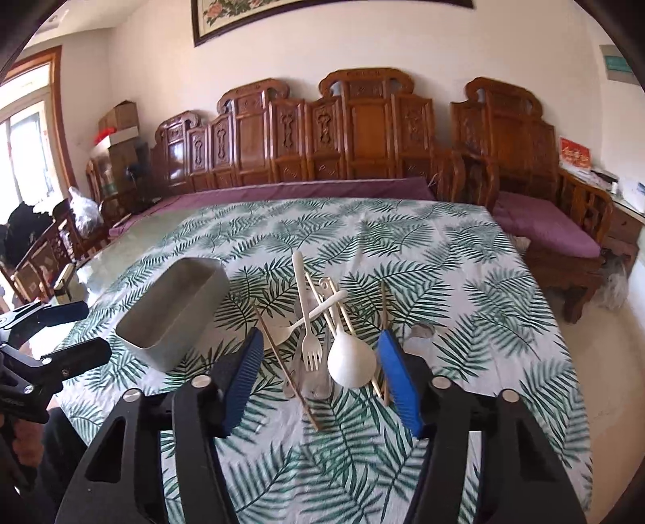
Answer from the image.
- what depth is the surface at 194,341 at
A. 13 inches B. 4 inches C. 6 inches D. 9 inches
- A. 13 inches
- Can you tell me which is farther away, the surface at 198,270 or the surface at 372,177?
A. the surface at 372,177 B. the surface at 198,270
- A. the surface at 372,177
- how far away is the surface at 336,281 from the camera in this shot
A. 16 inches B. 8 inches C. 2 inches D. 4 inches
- A. 16 inches
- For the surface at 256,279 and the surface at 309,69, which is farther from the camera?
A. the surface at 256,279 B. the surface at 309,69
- B. the surface at 309,69
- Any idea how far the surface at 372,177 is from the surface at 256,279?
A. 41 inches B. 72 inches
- A. 41 inches
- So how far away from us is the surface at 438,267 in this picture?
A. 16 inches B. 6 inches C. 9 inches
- A. 16 inches
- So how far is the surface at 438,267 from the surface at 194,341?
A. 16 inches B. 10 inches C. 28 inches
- A. 16 inches
